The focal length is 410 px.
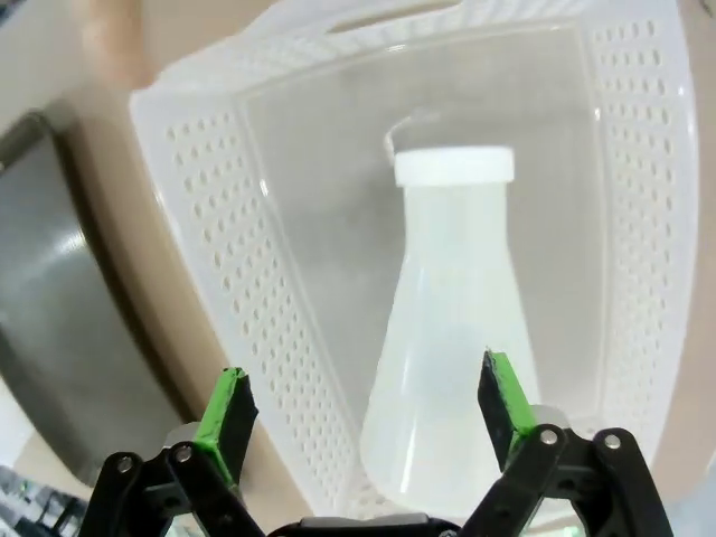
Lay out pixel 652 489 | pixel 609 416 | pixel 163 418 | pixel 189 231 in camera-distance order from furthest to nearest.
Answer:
pixel 163 418 → pixel 609 416 → pixel 189 231 → pixel 652 489

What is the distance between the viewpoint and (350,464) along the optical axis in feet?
0.929

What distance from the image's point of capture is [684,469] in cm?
29.1

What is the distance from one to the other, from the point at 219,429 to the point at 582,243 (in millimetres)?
208

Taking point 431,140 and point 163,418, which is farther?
point 163,418

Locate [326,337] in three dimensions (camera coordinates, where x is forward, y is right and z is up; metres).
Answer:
(0.261, -0.021, -0.039)

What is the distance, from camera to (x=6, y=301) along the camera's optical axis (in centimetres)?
30.3

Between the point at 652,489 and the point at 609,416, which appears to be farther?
the point at 609,416

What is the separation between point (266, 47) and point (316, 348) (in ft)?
0.609

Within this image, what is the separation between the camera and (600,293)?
0.727 feet

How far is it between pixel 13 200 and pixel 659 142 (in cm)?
43.0

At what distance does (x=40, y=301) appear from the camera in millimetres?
291

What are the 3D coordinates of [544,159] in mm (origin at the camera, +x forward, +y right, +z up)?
(194, 98, 62)

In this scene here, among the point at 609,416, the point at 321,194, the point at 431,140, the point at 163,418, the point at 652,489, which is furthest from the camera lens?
the point at 163,418

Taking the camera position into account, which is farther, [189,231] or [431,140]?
[431,140]

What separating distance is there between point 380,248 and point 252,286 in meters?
0.075

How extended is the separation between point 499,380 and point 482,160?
3.33 inches

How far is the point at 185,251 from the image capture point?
0.532 ft

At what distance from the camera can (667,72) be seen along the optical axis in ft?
0.353

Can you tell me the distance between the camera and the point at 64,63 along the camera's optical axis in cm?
19.9

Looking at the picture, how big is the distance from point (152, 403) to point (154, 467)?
27.6 centimetres

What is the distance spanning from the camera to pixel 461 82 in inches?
7.24

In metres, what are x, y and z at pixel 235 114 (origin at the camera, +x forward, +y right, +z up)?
(0.202, -0.067, 0.088)
